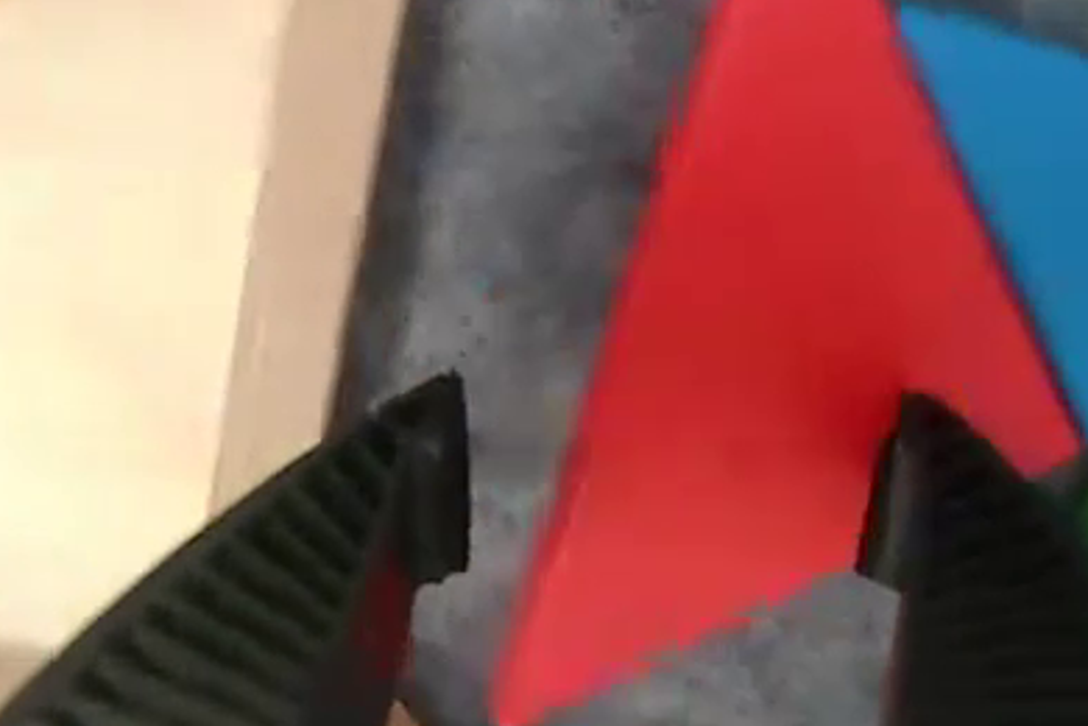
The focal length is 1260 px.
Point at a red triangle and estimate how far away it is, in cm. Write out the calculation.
Location: (813, 277)
Opposite edges: (630, 265), (1063, 404)
Apparent size = sqrt((1063 - 630)^2 + (404 - 265)^2) = 455 px
True size ≈ 4.3 cm
Depth = focal length * true size / apparent size = 1260 * 4.3 / 455 = 11.9 cm
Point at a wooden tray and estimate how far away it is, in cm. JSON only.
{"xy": [6, 311], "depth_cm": 12.2}
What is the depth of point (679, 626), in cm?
12.3
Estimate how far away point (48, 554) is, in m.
0.130
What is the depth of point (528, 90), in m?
0.118
